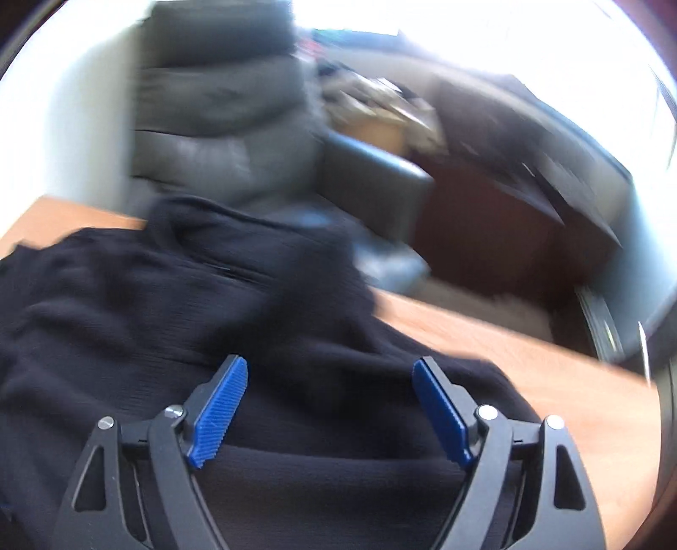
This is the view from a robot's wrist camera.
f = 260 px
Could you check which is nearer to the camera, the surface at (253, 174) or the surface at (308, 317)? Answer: surface at (308, 317)
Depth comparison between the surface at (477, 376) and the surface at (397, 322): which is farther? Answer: surface at (397, 322)
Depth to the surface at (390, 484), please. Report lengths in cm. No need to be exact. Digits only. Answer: 10
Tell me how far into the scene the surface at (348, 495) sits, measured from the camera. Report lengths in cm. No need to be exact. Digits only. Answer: 9
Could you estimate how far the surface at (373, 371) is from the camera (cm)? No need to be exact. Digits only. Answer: 14
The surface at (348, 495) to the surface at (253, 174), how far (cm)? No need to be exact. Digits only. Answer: 80
